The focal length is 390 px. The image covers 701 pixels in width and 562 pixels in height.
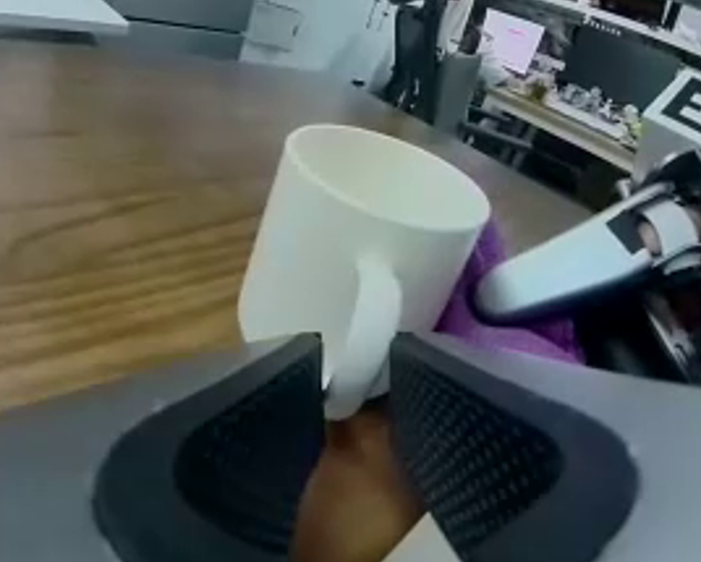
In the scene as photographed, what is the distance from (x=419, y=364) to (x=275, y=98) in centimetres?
50.4

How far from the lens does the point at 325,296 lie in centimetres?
13.7

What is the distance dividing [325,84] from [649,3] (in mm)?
3470

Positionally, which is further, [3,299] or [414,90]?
[414,90]

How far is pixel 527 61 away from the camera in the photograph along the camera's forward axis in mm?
2293

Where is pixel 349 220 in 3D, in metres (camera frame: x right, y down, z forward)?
(0.000, -0.018, 0.122)

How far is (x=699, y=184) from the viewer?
145mm

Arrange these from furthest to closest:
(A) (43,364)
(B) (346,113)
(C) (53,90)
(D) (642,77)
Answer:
(D) (642,77) > (B) (346,113) > (C) (53,90) > (A) (43,364)

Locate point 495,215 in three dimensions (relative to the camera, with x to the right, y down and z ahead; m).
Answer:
(0.160, -0.066, 0.419)

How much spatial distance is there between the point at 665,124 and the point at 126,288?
0.28m

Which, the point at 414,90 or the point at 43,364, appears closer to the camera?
the point at 43,364

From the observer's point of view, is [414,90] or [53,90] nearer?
[53,90]

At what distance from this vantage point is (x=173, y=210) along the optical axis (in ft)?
0.79

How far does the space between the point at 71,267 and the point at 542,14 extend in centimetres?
360.0

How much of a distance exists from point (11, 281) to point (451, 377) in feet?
0.62

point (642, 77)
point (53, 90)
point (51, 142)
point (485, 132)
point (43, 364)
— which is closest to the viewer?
point (43, 364)

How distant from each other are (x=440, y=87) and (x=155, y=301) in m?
1.33

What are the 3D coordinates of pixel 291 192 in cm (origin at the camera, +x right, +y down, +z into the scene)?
(-2.0, -2.9, 12.9)

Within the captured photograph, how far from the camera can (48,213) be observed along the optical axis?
195mm

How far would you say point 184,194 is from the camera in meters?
0.26

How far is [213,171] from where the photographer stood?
296 mm

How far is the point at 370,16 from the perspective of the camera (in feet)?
6.67

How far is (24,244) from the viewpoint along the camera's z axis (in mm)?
173
